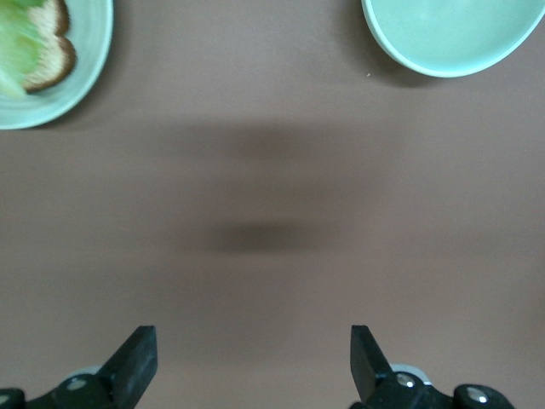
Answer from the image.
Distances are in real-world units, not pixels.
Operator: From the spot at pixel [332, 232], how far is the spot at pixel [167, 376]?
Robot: 260 mm
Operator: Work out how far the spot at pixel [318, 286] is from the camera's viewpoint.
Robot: 354 mm
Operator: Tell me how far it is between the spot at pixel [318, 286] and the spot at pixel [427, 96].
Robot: 213 mm
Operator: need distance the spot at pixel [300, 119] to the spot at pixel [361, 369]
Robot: 219 mm
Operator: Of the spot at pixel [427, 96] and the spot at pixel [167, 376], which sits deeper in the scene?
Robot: the spot at pixel [167, 376]
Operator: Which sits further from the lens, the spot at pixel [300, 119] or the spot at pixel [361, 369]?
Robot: the spot at pixel [300, 119]
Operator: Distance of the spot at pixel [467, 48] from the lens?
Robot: 259 mm
